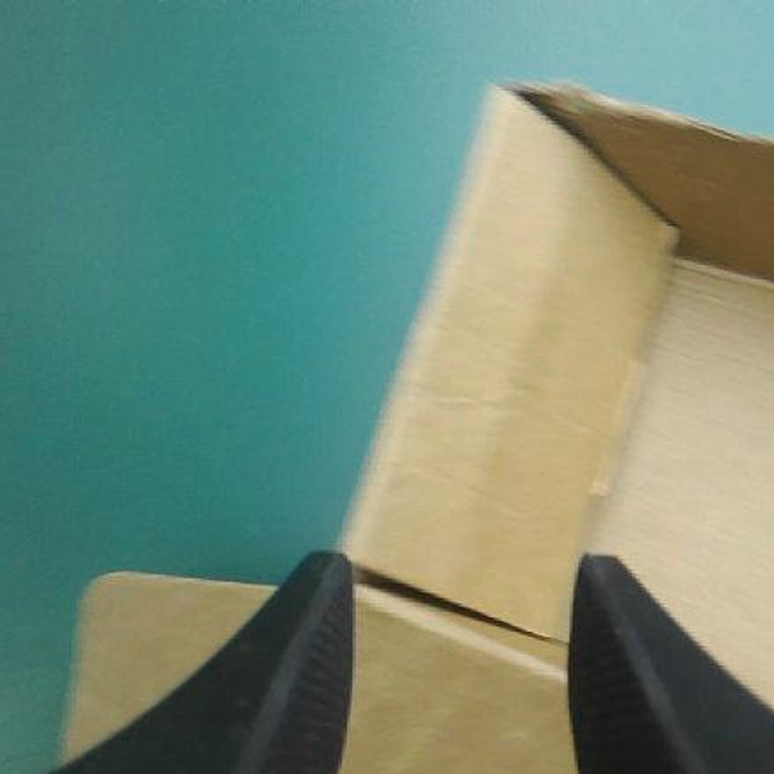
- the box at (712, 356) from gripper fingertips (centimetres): 27
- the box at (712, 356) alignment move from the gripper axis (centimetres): right 11, down 5
